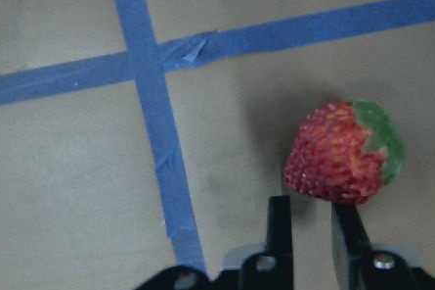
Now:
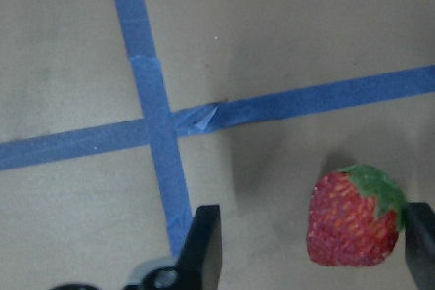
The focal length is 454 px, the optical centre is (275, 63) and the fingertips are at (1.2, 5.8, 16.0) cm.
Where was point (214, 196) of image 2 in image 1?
[205, 135]
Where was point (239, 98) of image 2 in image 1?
[230, 28]
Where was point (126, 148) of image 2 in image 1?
[109, 84]
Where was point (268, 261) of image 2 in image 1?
[264, 205]
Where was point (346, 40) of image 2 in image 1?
out of view
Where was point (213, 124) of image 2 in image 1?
[203, 57]
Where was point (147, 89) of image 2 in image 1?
[130, 19]
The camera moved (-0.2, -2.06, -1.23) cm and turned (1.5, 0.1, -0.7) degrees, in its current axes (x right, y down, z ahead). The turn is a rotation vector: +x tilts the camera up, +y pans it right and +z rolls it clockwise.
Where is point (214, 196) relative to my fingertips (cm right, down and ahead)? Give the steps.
Same point in image 1: (205, 135)
Lens distortion: small
Corrected for the turn = (205, 135) rotated by (-1.5, -0.1, 0.7) degrees = (203, 146)
Shift in y = 146 - 196 = -50 px
Pixels from centre = 146 - 63 = 83 px
Depth = (focal length · move down - pixels from centre · move ahead) / shift = (454 · (-2.06) - 83 · (-1.23)) / (-50) = (-935.24 - (-102.09)) / (-50) = -833.15 / (-50) = 16.7 cm
Right of the camera = (x - centre x) · depth / focal length = (214 - 275) · 16.7 / 454 = -2.2 cm
Down from the camera = (y - centre y) · depth / focal length = (196 - 63) · 16.7 / 454 = 4.9 cm
Offset = (right, down, depth) - fingertips = (-2.2, 4.9, 16.7) - (1.2, 5.8, 16.0) = (-3.4, -0.9, 0.7) cm
Between the fingers? maybe
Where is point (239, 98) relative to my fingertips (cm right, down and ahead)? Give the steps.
Same point in image 1: (230, 28)
Lens distortion: small
Corrected for the turn = (230, 28) rotated by (-1.5, -0.1, 0.7) degrees = (230, 39)
Shift in y = 39 - 98 = -59 px
Pixels from centre = 39 - 63 = -24 px
Depth = (focal length · move down - pixels from centre · move ahead) / shift = (454 · (-2.06) - (-24) · (-1.23)) / (-59) = (-935.24 - 29.52) / (-59) = -964.76 / (-59) = 16.4 cm
Right of the camera = (x - centre x) · depth / focal length = (239 - 275) · 16.4 / 454 = -1.3 cm
Down from the camera = (y - centre y) · depth / focal length = (98 - 63) · 16.4 / 454 = 1.3 cm
Offset = (right, down, depth) - fingertips = (-1.3, 1.3, 16.4) - (1.2, 5.8, 16.0) = (-2.5, -4.5, 0.4) cm
Between the fingers? no
